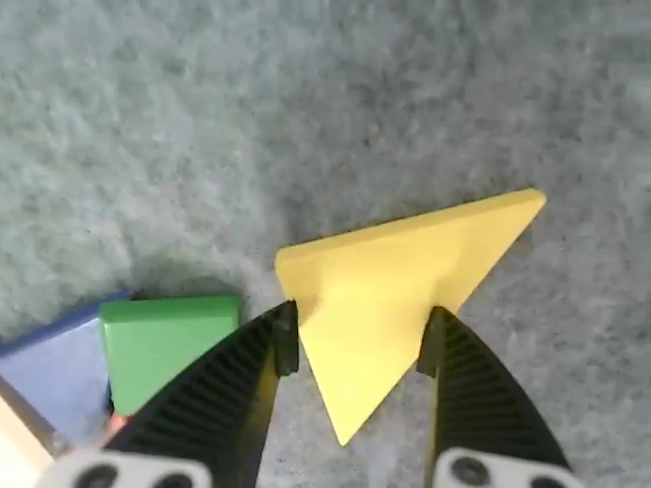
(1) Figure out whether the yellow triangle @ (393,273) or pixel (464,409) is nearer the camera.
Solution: Looks like pixel (464,409).
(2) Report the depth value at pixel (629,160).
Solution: The depth is 11 cm.
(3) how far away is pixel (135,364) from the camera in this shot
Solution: It's roughly 13 cm from the lens.
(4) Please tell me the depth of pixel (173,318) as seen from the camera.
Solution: 12 cm, roughly.
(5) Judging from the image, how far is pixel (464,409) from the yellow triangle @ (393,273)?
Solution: About 4 cm.
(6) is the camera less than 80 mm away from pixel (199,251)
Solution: No.
